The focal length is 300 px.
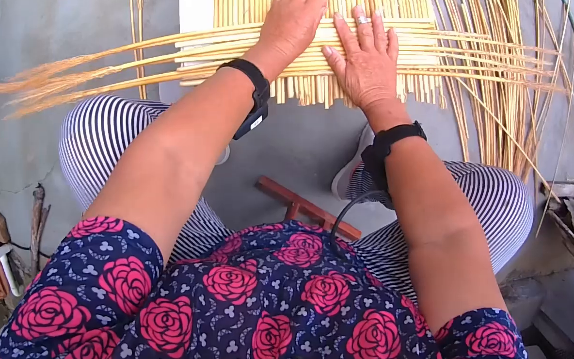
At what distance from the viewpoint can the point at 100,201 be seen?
20.3cm

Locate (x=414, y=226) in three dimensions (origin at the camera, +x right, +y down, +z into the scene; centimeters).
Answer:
(14.0, 5.3, 30.4)

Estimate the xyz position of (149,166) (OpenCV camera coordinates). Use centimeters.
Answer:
(-11.0, -0.9, 22.1)

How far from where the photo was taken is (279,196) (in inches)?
29.19

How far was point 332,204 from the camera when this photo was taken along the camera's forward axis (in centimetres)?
77.5

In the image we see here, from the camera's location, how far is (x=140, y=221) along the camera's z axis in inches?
7.79

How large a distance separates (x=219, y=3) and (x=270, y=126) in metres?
0.358

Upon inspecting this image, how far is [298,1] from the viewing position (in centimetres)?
35.6

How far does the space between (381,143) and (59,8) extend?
2.985 ft

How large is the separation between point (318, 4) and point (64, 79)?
1.475ft

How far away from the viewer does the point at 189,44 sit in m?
0.408

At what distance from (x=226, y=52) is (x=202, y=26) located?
62 millimetres

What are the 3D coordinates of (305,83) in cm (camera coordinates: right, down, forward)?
(3.0, -14.8, 44.5)

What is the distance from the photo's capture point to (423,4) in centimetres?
41.6

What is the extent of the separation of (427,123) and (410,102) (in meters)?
0.076

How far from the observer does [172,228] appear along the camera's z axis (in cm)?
24.3

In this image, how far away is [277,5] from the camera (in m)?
0.370

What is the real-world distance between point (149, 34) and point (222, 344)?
706 mm
